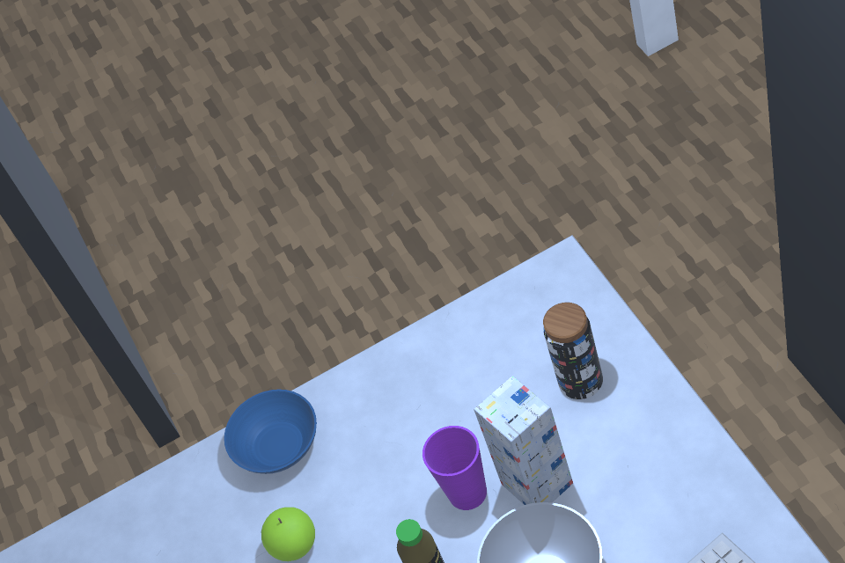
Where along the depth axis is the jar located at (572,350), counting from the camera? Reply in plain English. The camera sees the jar located at (572,350) at a depth of 2.1 metres.
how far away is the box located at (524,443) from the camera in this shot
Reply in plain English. From the viewpoint of this photo, the box located at (524,443) is 1.9 metres away.
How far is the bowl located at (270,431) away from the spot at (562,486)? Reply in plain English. The 3D distance between the bowl located at (270,431) and the spot at (562,486) comes to 0.4 metres.
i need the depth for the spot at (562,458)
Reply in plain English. Measured from the camera, the spot at (562,458) is 2.0 metres away.
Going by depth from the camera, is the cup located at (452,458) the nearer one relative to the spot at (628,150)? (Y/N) Y
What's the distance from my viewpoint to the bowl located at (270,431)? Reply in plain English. The camera sees the bowl located at (270,431) at a depth of 2.2 metres.
